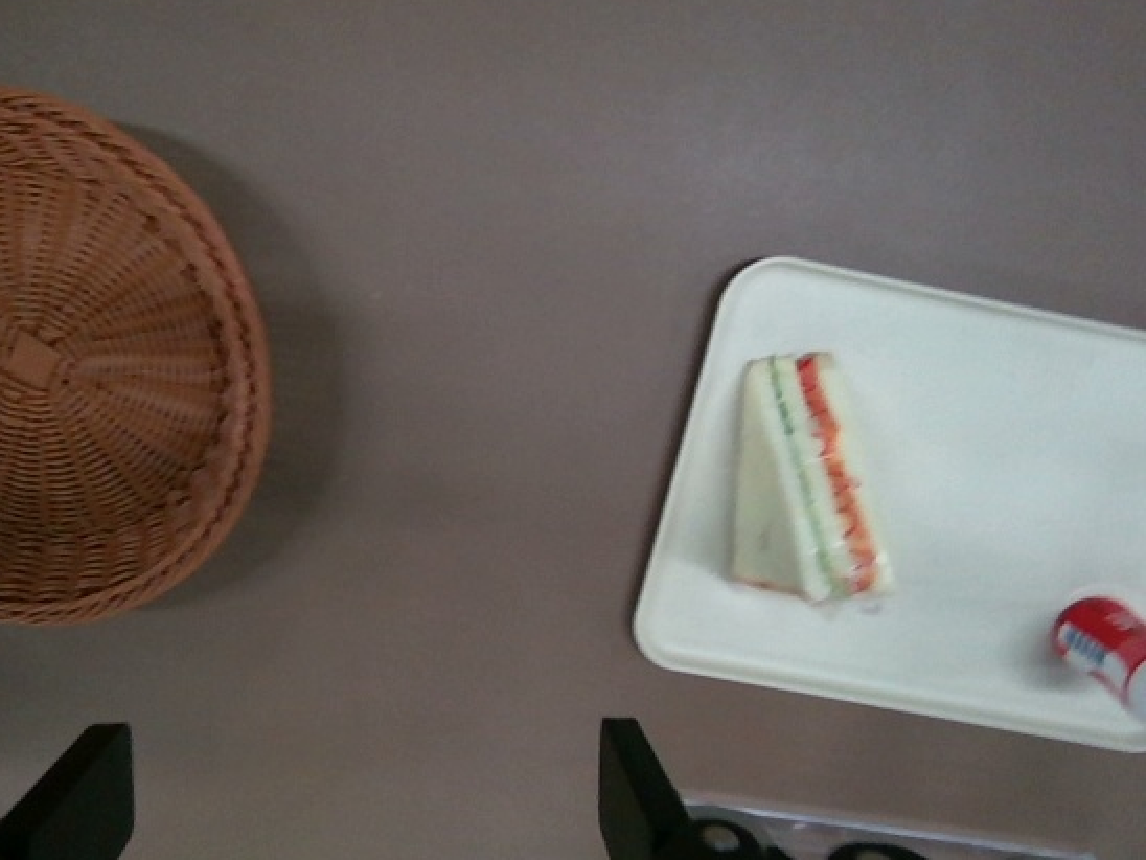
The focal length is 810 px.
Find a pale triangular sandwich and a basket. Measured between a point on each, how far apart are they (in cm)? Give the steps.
Pale triangular sandwich: pixel (804, 532), depth: about 42.2 cm
Basket: pixel (38, 346), depth: about 47.0 cm
Offset in the image plane: about 43.8 cm
Depth offset = 47.0 - 42.2 = 4.8 cm
Total distance = sqrt(offset in the image plane^2 + depth offset^2) = sqrt(43.8^2 + 4.8^2) = 44.1 cm
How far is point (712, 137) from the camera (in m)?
0.453
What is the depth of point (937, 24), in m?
0.438
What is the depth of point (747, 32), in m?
0.440
